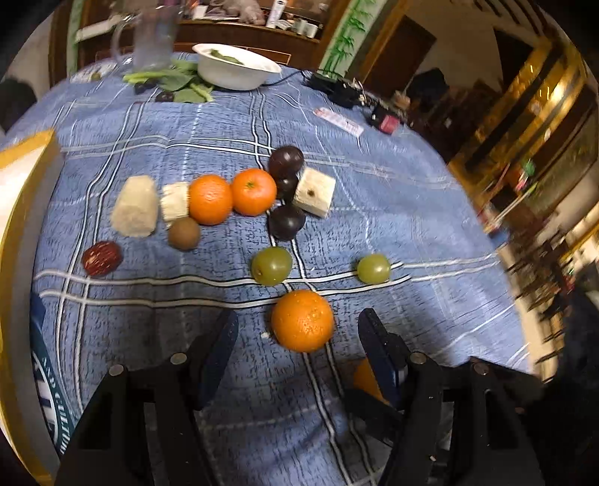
Estimate the distance between the camera and the kiwi at (184,233). Answer in cm. Don't use digits.
=> Thirteen centimetres
I want to know how far the surface at (395,130) is from the camera. Answer in cm. Don't use digits.
=> Forty-one centimetres
What's the z-distance of the red date at (102,259) from the camera? Answer in cm. Don't use digits.
=> Ten centimetres
I want to know how far the surface at (466,95) is from the camera. Answer in cm. Don't use digits.
=> Two hundred one centimetres
Determine whether the surface at (148,410) is positioned at a distance of less than 5 centimetres from the camera.
=> No
Quick one: depth of the surface at (199,108)? Answer in cm. Don't use digits.
=> Twenty centimetres
